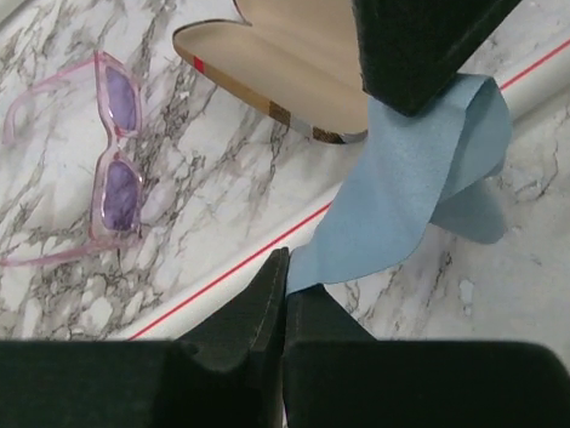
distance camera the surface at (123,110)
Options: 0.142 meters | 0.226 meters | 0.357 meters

0.357 meters

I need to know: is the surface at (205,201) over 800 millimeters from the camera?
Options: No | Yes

No

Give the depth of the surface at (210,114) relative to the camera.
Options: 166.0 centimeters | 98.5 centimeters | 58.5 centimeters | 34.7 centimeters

34.7 centimeters

